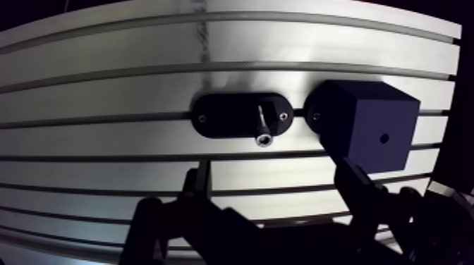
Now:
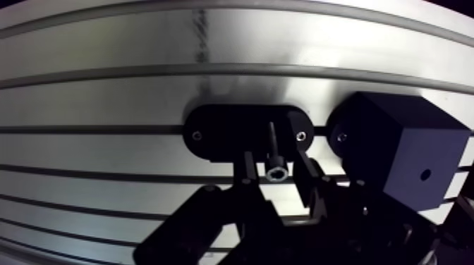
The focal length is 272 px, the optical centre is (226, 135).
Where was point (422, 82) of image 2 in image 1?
[384, 70]
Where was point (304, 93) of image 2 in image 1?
[284, 83]
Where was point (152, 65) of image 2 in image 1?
[165, 65]
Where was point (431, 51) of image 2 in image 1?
[388, 44]
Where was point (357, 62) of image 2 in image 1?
[324, 56]
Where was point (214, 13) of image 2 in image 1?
[213, 24]
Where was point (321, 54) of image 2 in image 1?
[296, 52]
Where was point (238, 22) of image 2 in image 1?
[231, 31]
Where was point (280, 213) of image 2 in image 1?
[272, 186]
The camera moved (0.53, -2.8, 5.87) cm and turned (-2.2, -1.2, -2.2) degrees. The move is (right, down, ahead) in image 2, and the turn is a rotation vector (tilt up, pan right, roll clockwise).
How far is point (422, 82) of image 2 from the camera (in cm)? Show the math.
Same point in image 1: (384, 70)
Lens distortion: too large to triangulate
Depth: about 20.2 cm
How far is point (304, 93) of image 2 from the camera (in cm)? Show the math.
Same point in image 1: (284, 83)
Lens distortion: small
Corrected for the turn = (284, 83) rotated by (2.2, 1.2, 2.2) degrees = (293, 74)
Shift in y = 74 - 93 = -19 px
Pixels from centre = 74 - 135 = -61 px
Depth = (focal length * move down - pixels from centre * move ahead) / shift = (272 * (-2.8) - (-61) * 5.87) / (-19) = (-761.6 - (-358.07)) / (-19) = -403.53 / (-19) = 21.2 cm
